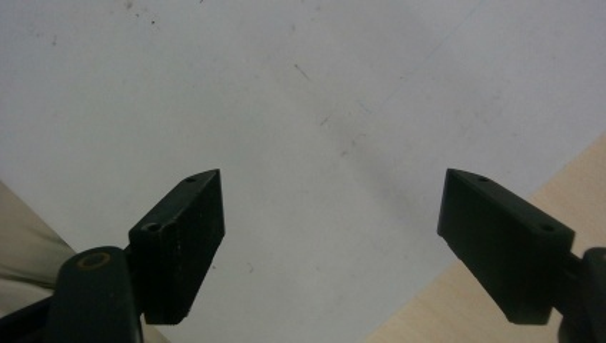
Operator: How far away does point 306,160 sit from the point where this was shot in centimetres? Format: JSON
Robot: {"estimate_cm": 23}
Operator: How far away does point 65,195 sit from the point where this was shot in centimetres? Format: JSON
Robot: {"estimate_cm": 26}
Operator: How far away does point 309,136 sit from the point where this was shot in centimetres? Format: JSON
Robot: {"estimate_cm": 23}
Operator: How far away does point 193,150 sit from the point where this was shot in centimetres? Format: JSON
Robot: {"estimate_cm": 24}
